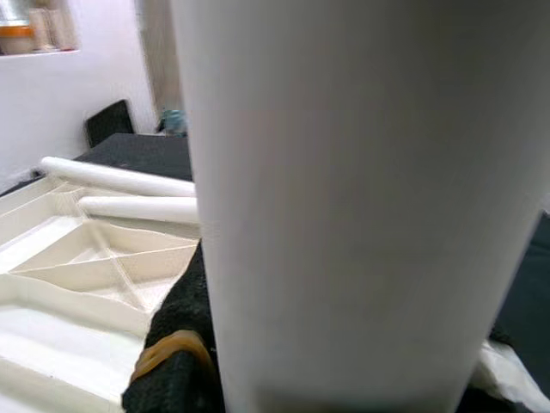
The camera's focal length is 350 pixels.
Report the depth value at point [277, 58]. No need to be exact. ~4 centimeters
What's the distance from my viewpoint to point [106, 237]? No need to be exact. ~33 centimeters
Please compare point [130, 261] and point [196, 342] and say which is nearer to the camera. point [196, 342]
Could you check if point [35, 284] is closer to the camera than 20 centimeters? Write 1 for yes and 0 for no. 0
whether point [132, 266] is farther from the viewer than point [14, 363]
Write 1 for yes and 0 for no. 1
